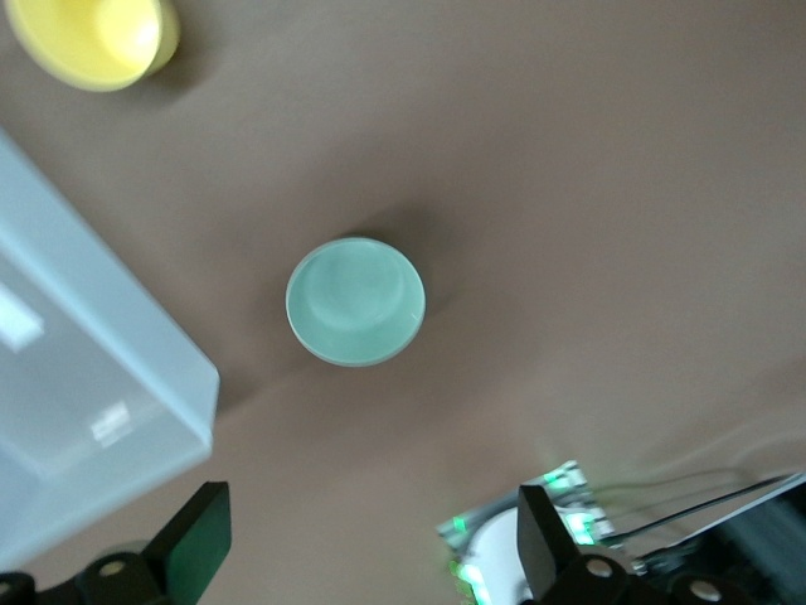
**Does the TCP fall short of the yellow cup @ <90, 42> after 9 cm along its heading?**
Yes

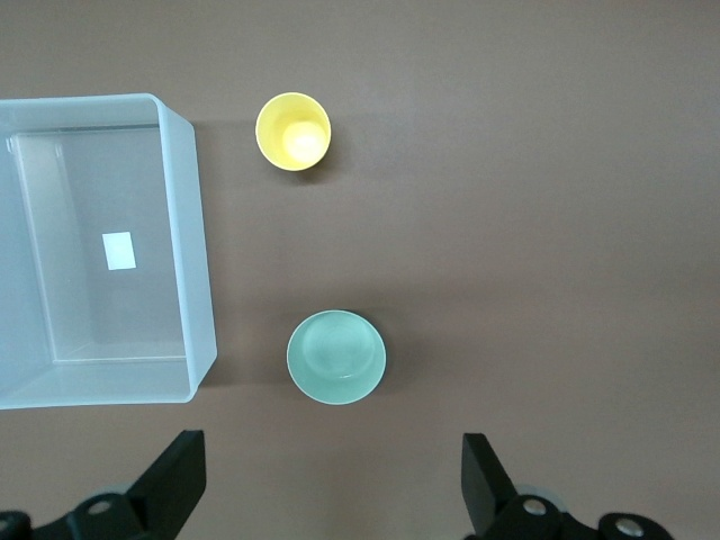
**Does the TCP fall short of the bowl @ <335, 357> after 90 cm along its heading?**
No

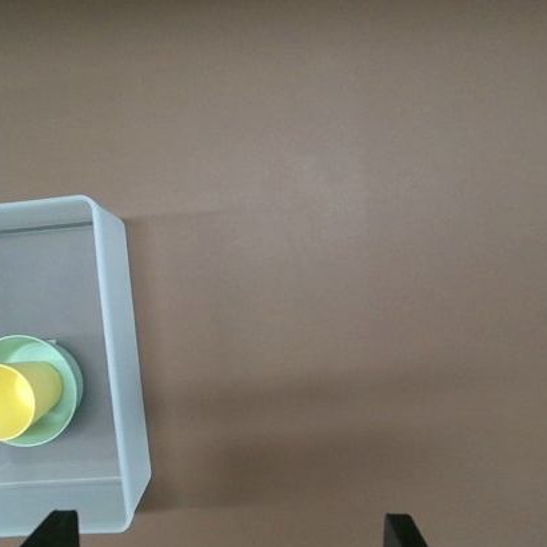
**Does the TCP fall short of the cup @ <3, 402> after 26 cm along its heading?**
Yes

